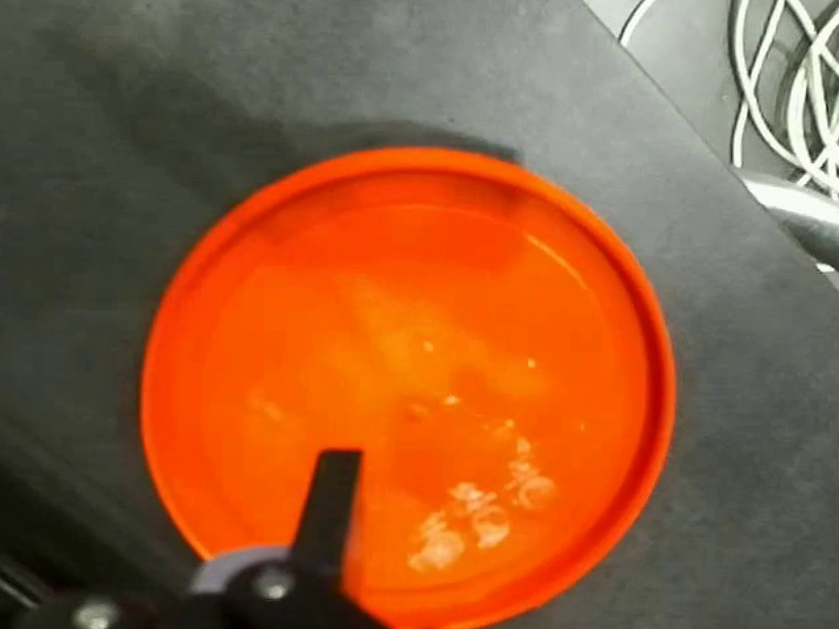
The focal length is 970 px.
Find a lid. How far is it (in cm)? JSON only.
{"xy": [415, 305], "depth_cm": 27.7}
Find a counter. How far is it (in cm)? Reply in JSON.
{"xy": [46, 212], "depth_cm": 25.8}
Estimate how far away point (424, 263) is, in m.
0.27
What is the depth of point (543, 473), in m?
0.30
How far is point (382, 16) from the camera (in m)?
0.25
